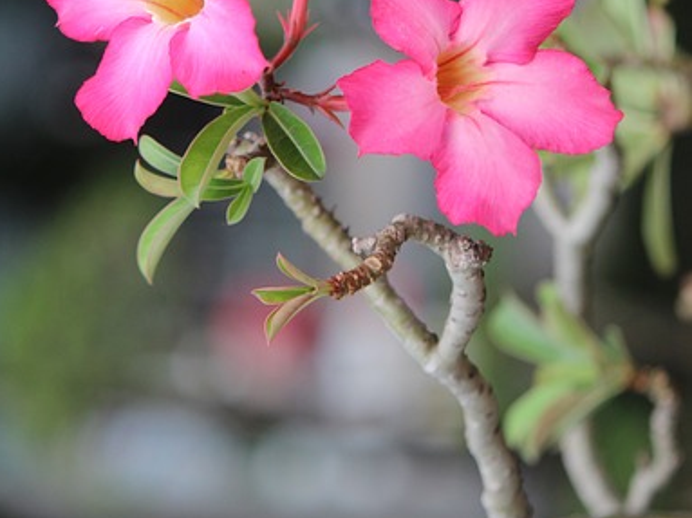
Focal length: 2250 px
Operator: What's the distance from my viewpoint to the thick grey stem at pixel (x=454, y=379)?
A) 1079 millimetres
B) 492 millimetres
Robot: B)
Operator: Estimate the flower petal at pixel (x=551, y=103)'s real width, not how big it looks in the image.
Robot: 21 millimetres
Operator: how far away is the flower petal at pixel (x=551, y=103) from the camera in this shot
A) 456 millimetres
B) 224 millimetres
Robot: A)
